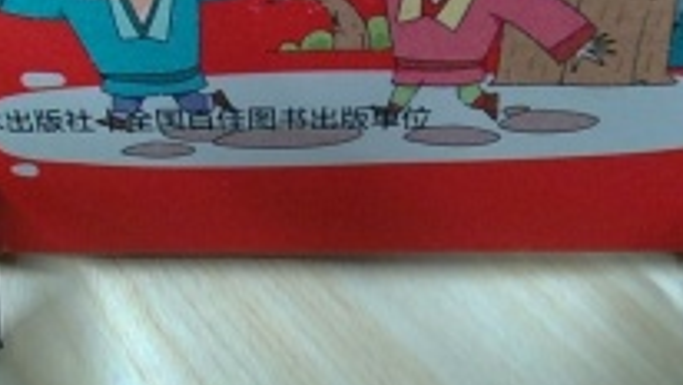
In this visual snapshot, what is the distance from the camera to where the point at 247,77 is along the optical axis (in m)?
0.072

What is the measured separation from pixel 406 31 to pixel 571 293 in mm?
50

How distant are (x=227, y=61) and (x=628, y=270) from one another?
0.062 meters

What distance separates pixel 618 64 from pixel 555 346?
0.042m

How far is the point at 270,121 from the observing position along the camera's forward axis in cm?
7.5

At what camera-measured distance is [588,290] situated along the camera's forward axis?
0.334 ft

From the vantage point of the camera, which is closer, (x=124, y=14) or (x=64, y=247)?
(x=124, y=14)

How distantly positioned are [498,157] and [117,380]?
0.181ft

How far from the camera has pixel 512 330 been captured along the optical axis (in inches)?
3.91

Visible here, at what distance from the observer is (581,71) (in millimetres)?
73

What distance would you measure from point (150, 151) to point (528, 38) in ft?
0.133

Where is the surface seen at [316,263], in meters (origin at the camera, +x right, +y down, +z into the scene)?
(-0.004, 0.009, 0.097)

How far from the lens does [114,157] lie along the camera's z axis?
0.253 feet

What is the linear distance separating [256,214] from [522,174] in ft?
0.099

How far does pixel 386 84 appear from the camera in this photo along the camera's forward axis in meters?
0.073

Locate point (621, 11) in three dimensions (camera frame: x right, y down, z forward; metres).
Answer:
(0.026, -0.017, 0.069)

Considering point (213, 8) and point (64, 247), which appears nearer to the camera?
point (213, 8)

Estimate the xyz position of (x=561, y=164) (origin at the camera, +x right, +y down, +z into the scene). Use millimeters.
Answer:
(24, -3, 81)

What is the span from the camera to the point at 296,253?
9.4cm

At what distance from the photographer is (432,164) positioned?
3.15 inches

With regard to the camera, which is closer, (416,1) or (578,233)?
(416,1)
